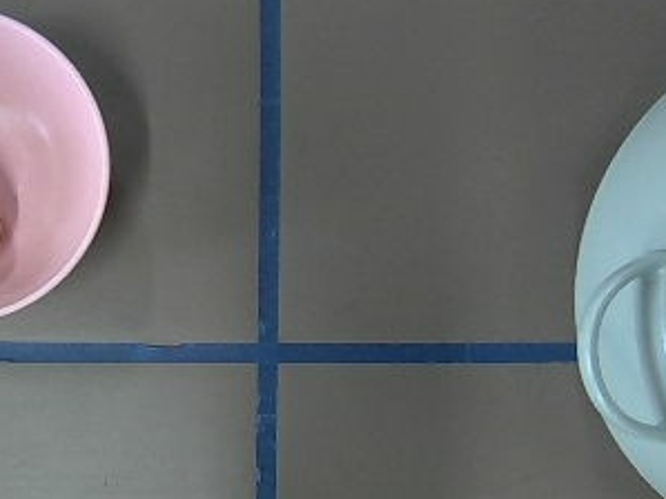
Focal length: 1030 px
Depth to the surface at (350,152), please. 50.5 cm
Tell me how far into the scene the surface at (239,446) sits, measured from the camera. 49.1 cm
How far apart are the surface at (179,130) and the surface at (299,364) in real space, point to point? 12.6 cm
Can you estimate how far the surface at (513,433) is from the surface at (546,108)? 15.8 cm
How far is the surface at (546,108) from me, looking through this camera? 51.7 cm
